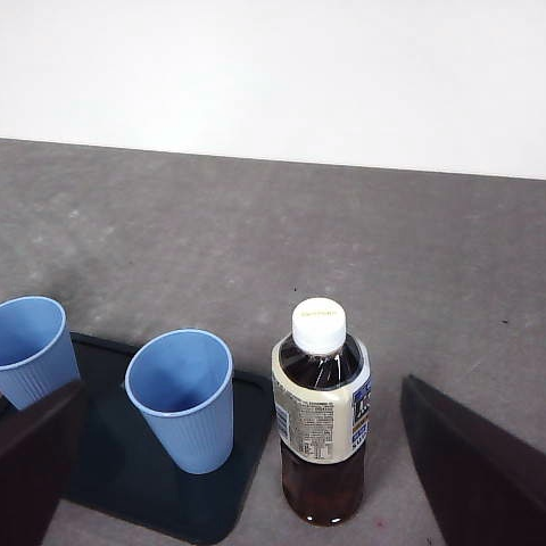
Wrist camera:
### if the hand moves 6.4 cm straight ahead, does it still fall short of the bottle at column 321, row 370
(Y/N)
Y

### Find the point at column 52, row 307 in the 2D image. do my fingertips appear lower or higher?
lower

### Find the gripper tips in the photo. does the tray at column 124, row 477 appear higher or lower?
lower

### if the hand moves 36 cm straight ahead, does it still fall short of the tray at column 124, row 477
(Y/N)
N

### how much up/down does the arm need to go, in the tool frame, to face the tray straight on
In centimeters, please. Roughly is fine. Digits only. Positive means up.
-26

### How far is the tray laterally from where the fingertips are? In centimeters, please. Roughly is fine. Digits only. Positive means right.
-10

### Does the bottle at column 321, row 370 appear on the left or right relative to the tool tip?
right

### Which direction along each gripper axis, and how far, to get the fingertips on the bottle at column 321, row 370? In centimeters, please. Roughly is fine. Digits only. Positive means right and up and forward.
4, -9, 15

